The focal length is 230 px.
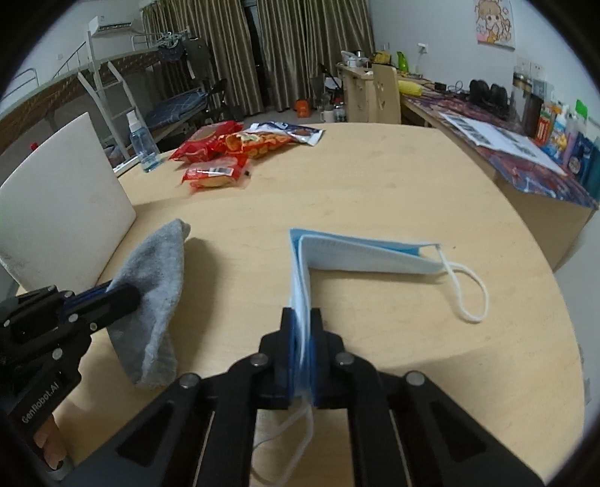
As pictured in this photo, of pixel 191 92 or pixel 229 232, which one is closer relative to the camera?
pixel 229 232

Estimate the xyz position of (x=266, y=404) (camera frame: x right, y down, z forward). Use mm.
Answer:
(-11, 51, 66)

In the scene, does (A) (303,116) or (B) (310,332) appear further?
(A) (303,116)

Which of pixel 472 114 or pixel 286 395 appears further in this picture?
pixel 472 114

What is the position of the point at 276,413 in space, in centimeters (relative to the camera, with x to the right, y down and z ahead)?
(-1.2, 8.4, 10.1)

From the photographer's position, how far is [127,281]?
111 mm

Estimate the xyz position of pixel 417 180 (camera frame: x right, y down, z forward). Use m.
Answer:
(0.130, -0.084, 0.223)

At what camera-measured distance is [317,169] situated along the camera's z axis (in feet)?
0.824

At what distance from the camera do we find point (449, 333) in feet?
0.381

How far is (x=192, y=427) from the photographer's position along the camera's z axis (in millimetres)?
50

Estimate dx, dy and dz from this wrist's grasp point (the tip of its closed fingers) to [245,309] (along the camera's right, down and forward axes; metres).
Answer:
(-0.037, -0.001, 0.017)

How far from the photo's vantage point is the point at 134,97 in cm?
206.0

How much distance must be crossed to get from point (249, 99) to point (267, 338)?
3702 mm

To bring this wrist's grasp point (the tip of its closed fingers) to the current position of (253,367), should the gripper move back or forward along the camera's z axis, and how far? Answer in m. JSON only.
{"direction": "back", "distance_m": 0.055}

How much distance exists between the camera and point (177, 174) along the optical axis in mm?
304

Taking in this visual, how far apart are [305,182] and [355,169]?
62mm

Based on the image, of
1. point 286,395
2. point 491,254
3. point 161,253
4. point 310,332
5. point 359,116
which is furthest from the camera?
point 359,116

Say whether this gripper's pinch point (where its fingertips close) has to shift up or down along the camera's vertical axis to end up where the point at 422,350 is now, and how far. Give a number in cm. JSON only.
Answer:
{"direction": "down", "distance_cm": 2.0}

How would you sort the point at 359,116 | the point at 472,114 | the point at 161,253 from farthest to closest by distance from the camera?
the point at 359,116
the point at 472,114
the point at 161,253

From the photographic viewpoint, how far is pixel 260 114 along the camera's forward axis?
9.911 ft

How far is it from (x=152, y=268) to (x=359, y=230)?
153 millimetres

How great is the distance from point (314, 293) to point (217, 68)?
378.0cm

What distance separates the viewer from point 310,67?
2381 mm

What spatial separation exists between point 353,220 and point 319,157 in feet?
0.408

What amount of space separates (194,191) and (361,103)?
5.006ft

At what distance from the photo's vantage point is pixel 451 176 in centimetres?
22.6

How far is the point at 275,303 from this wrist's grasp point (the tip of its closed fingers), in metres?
0.025
